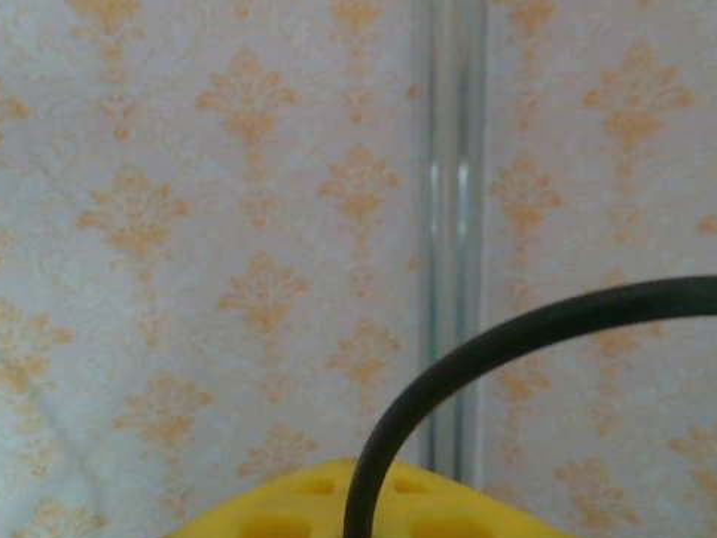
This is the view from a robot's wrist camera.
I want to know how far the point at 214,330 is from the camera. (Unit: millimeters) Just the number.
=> 362
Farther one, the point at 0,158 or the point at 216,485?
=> point at 216,485
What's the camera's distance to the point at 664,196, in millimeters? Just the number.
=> 294
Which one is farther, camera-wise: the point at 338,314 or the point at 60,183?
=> point at 338,314
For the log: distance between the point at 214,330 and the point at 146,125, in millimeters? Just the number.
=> 128
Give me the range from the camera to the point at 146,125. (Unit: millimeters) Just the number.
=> 313
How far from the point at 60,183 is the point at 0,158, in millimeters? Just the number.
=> 28
